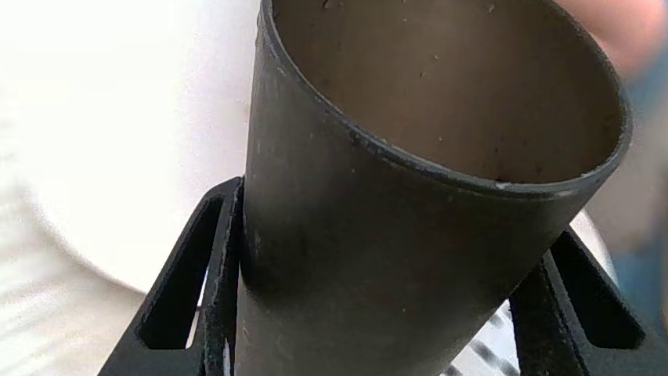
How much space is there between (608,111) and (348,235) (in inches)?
2.54

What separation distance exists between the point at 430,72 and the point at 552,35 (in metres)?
0.04

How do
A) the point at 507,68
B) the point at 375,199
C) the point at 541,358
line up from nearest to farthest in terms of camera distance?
the point at 375,199 < the point at 541,358 < the point at 507,68

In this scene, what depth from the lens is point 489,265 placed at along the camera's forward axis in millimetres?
94

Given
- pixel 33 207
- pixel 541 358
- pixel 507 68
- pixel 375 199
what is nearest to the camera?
pixel 375 199

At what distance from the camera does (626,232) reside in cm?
114.7

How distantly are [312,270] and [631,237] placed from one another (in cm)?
123.8

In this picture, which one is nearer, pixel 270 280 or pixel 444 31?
pixel 270 280

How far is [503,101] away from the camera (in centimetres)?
14.4

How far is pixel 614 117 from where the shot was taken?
10.9 centimetres

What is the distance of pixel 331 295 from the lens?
106 mm

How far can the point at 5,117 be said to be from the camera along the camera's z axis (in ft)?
1.06

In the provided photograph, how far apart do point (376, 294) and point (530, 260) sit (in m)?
0.03

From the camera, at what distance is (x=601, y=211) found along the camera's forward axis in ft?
3.85

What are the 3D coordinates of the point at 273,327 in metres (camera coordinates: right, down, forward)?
(-0.015, 0.036, 0.127)

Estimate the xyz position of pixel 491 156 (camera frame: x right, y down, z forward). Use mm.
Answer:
(45, -9, 150)

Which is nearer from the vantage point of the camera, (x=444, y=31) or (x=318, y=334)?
(x=318, y=334)

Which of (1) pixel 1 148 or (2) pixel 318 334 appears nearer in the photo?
(2) pixel 318 334

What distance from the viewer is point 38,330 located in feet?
0.77

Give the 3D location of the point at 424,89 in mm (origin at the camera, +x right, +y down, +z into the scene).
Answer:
(27, -30, 158)

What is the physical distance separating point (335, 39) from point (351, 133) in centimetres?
7.3

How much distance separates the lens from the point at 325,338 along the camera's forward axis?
0.383ft
